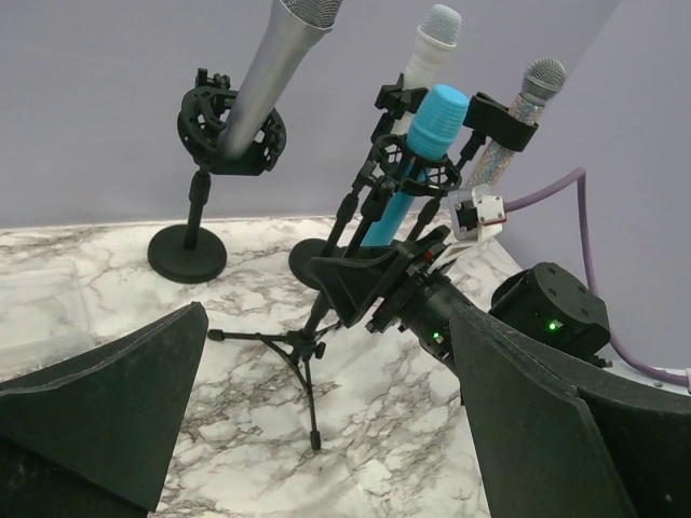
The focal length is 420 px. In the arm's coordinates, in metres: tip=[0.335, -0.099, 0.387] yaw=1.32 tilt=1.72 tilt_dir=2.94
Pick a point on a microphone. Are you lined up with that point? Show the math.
Microphone: pixel (298, 22)
Where the gripper would land if lowered vertically: below the picture
Gap right in the picture ≈ -0.043 m
Gap up in the picture ≈ 0.243 m
Picture right, in the arm's axes = (cos(yaw), sin(yaw)) = (cos(1.32), sin(1.32)) = (0.248, 0.969)
Picture up, in the arm's axes = (-sin(yaw), cos(yaw)) = (-0.969, 0.248)
Move = gap right × picture right + gap up × picture up = -0.043 × (0.248, 0.969) + 0.243 × (-0.969, 0.248) = (-0.246, 0.019) m
Goal = tip + move = (0.335, -0.099) + (-0.246, 0.019) = (0.089, -0.080) m
Distance to move = √((-0.246)² + 0.019²) = 0.247 m
Lined up (within 0.02 m)? 0.247 ≥ 0.02, so no
